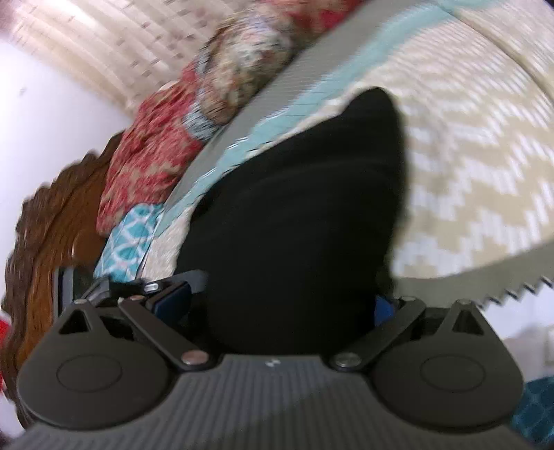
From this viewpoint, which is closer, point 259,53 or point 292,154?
point 292,154

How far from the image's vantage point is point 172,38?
1.04 meters

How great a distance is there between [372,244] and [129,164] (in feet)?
3.75

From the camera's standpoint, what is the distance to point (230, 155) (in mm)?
530

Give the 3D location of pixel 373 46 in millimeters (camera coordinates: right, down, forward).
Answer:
(149, -255, 291)

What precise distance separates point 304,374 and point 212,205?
0.19m

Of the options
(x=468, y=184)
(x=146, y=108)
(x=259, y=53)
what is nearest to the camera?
(x=468, y=184)

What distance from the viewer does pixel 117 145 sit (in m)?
1.21

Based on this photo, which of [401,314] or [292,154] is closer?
[401,314]

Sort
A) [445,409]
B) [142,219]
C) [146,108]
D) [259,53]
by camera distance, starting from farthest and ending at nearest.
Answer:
[146,108] > [142,219] > [259,53] > [445,409]

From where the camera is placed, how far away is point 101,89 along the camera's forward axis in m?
1.24

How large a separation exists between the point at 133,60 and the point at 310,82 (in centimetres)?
131.2

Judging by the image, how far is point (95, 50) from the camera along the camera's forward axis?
103.2 centimetres

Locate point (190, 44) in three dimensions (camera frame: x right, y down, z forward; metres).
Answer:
(-0.420, -0.920, 1.067)

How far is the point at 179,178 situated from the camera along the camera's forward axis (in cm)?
83.3

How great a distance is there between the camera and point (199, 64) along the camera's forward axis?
83.4 centimetres

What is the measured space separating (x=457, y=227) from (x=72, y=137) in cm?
165.1

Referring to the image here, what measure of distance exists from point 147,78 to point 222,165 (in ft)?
3.84

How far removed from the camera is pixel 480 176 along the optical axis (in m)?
0.11

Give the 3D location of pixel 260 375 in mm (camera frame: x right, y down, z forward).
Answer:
(-2, 34, 51)

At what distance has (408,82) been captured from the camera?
0.20 meters

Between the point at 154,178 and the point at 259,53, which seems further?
the point at 154,178

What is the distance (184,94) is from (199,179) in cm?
53.6
